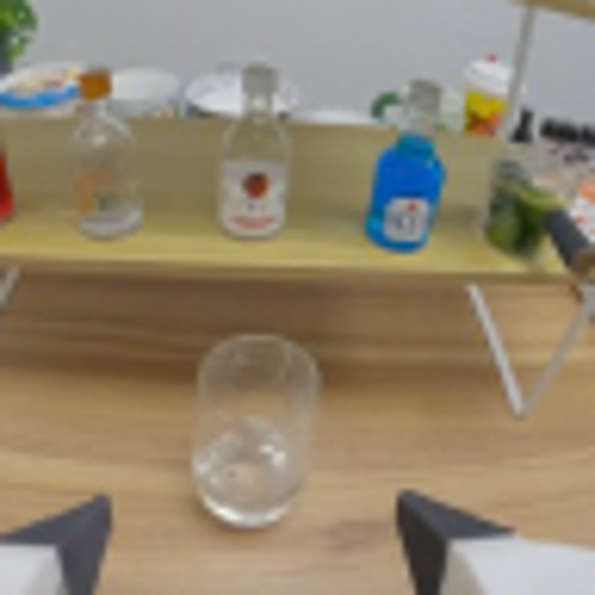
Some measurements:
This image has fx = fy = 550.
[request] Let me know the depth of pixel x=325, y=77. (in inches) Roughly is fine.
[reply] 81 inches
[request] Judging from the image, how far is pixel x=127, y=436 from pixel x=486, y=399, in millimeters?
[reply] 295 millimeters
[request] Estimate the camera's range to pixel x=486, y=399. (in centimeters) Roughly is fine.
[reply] 44 centimeters
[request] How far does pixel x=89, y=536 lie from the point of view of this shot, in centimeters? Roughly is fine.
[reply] 11 centimeters
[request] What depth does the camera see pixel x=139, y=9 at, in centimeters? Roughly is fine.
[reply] 179 centimeters
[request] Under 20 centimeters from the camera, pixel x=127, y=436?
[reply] No
